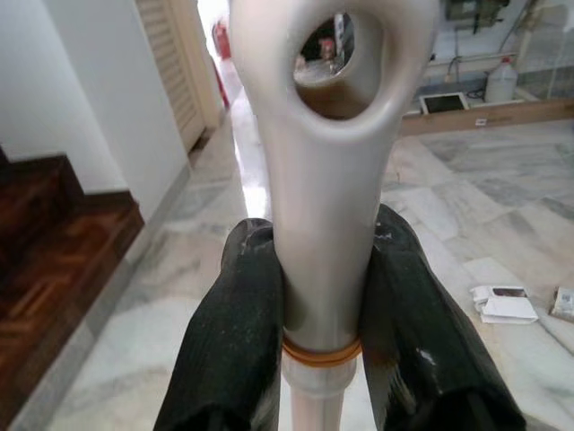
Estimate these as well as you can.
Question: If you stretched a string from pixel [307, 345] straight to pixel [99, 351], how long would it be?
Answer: About 116.9 cm.

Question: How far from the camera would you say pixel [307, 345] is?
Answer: The depth is 8.6 cm.

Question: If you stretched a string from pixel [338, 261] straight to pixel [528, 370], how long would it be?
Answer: It comes to 99.8 cm.

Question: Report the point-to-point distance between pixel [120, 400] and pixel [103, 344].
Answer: ~21.9 cm

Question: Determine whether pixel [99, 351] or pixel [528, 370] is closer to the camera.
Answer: Pixel [528, 370] is closer to the camera.

